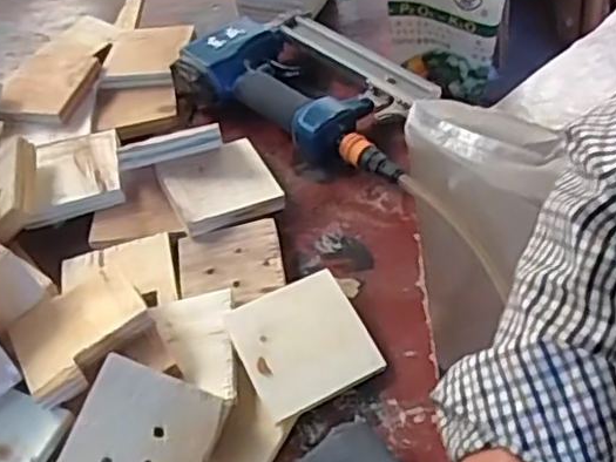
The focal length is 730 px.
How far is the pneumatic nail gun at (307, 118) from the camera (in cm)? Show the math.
Edges: (179, 54), (403, 172)
Physical size ≈ 25.2 cm
Apparent size = √((403 − 179)² + (172 − 54)²) = 253 px
Depth = focal length × physical size ÷ apparent size = 730 × 25.2 ÷ 253 = 72.7 cm
